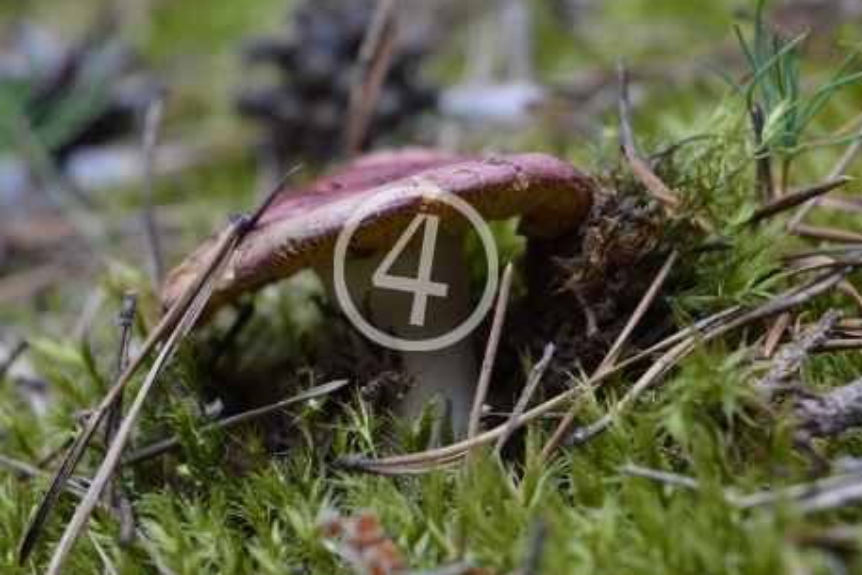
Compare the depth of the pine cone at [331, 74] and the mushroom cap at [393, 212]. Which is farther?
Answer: the pine cone
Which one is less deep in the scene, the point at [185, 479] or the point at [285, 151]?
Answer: the point at [185, 479]
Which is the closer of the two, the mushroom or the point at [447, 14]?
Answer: the mushroom
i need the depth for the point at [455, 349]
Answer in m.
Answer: approximately 0.230 metres
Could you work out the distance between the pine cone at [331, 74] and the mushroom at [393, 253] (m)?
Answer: approximately 0.161 metres
